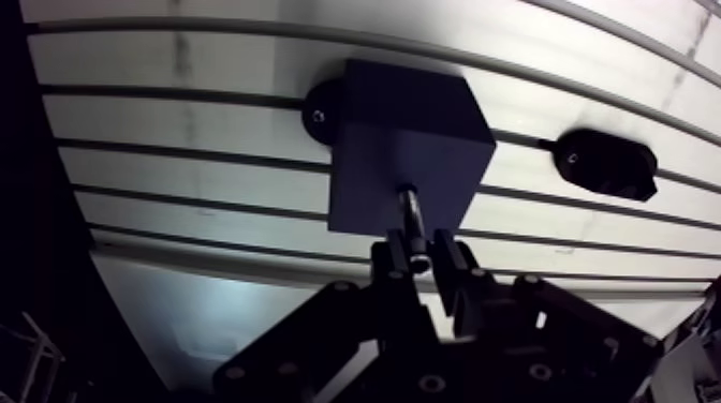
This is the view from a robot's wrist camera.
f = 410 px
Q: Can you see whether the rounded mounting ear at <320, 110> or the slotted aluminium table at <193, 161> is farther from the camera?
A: The slotted aluminium table, by depth.
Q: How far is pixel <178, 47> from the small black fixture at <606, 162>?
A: Straight line: 30.4 cm.
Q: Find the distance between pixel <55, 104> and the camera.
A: The camera is 24.7 cm from pixel <55, 104>.
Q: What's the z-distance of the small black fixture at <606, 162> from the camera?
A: Roughly 25.8 cm from the viewpoint.
